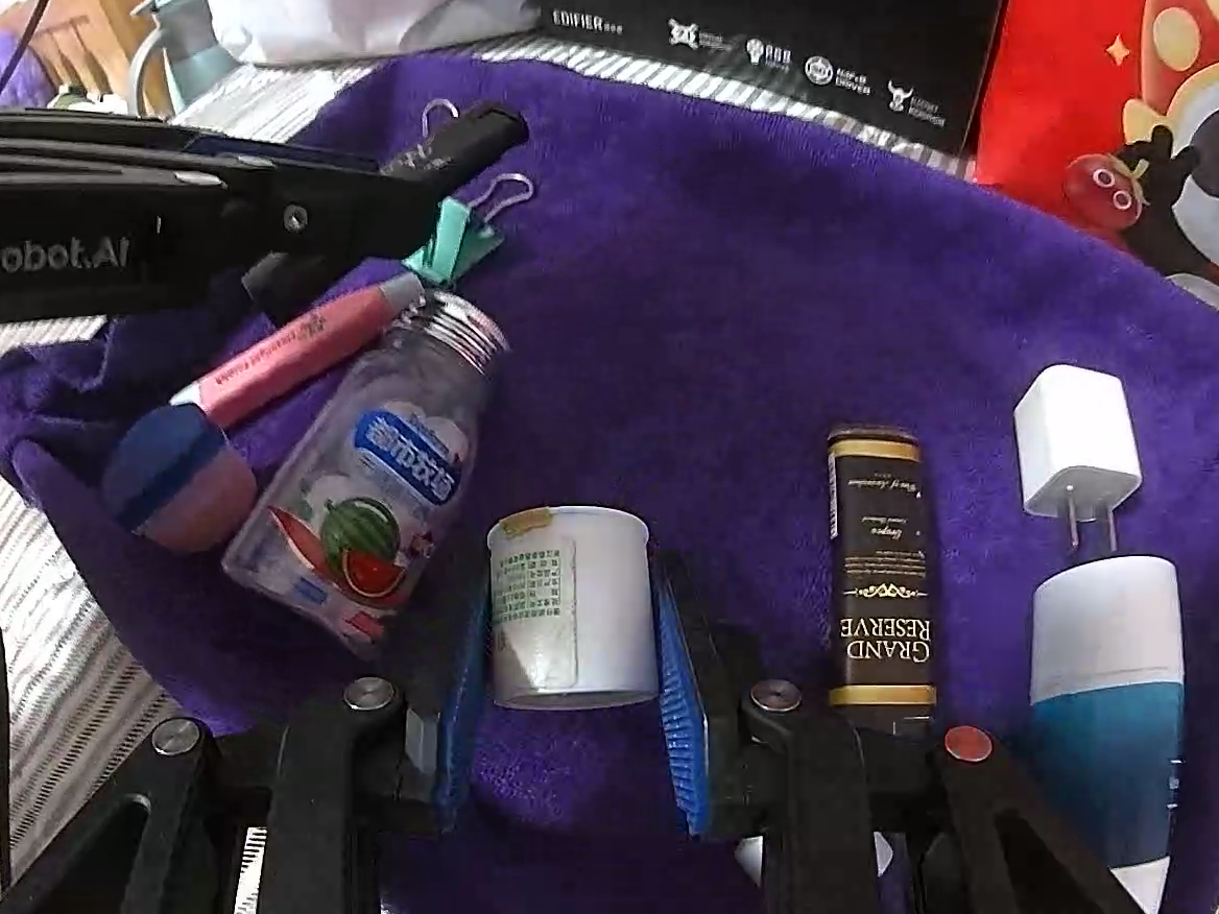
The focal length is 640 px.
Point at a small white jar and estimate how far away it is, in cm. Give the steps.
Location: (573, 604)
Edge pixels: (490, 610), (651, 605)
Span in the image = sqrt((651 - 490)^2 + (610 - 605)^2) = 161 px
Real span: about 2.6 cm
Distance from the camera = focal length * real span / span in the image = 640 * 2.6 / 161 = 10.3 cm
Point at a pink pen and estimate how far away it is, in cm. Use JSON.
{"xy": [288, 366], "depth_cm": 17.3}
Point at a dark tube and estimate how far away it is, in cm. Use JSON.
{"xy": [881, 564], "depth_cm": 12.1}
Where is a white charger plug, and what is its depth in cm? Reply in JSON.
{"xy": [1076, 451], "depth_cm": 11.2}
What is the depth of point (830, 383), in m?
0.16
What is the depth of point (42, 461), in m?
0.14
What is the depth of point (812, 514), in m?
0.14
